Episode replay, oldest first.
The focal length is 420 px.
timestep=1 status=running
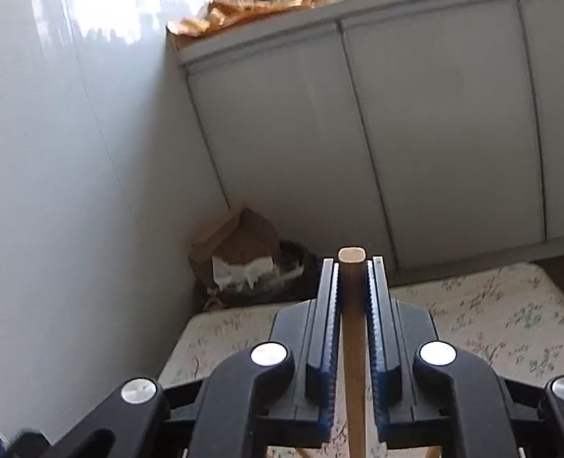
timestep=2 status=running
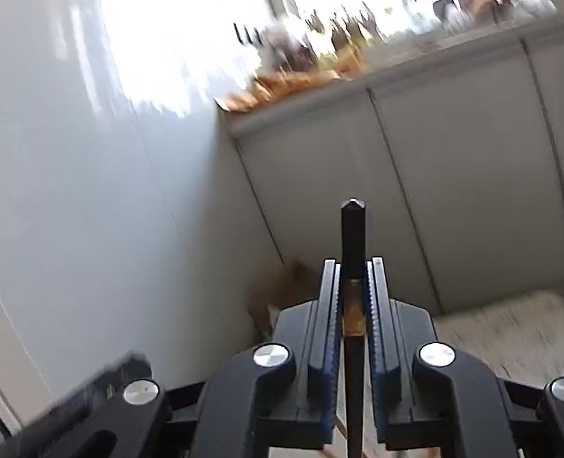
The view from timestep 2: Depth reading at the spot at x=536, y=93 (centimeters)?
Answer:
80.6 cm
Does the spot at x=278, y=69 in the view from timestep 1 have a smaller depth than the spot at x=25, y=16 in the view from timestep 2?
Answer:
No
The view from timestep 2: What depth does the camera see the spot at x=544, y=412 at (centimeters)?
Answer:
5.9 cm
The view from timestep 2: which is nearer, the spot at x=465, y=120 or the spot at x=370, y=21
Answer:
The spot at x=465, y=120
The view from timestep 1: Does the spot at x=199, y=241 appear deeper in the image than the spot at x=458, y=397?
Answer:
Yes
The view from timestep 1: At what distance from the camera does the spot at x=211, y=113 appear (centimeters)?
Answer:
99.1 cm
